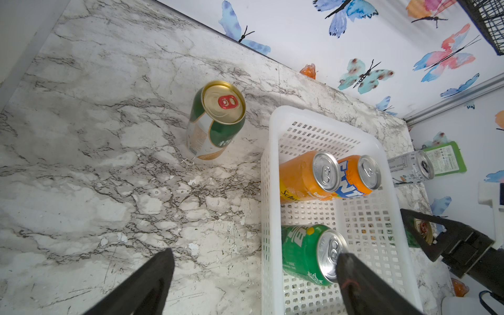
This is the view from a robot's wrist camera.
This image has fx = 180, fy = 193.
axial distance tip to the orange can near column 310, row 176: 13.0 cm
L/R of the bright green can near column 314, row 245 w.r.t. gripper: Right
fingers to the basket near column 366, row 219 forward along the gripper's pointing direction: 19.0 cm
